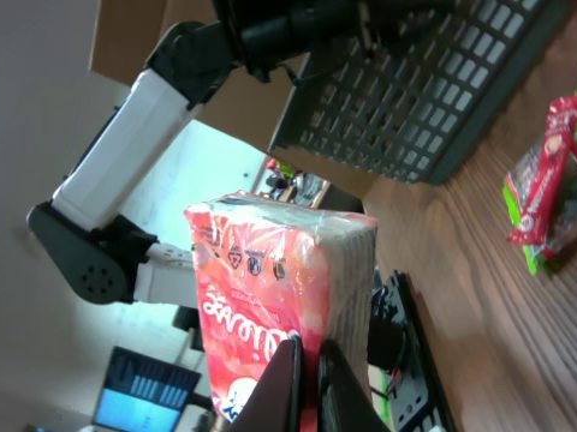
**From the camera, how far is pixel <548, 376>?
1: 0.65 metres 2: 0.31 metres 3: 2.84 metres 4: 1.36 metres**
2: 0.31 metres

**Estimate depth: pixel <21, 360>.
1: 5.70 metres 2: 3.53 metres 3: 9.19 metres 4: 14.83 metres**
2: 3.53 metres

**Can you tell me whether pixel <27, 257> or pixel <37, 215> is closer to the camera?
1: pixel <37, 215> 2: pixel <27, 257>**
1: pixel <37, 215>

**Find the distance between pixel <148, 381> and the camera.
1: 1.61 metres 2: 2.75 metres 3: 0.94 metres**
1: 1.61 metres

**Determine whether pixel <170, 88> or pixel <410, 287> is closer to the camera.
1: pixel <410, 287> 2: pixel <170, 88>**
2: pixel <170, 88>

